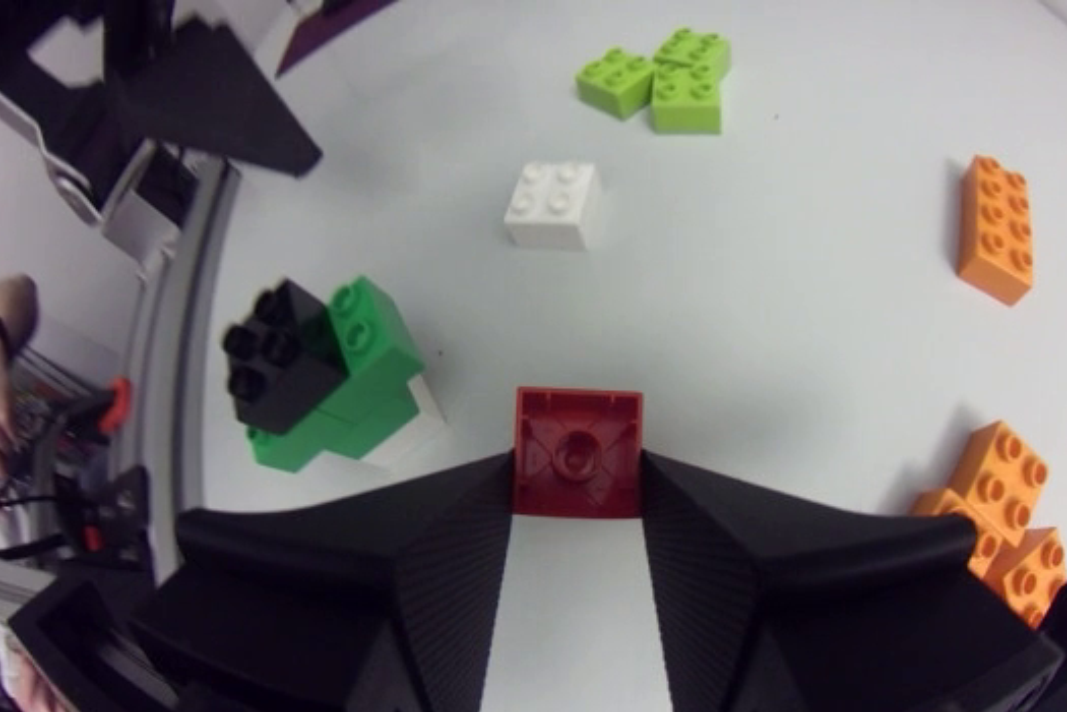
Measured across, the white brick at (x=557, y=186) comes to 3.3 cm.
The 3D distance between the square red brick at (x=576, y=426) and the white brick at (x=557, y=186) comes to 10.3 cm.
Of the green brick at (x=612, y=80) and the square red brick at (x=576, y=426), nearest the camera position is the square red brick.
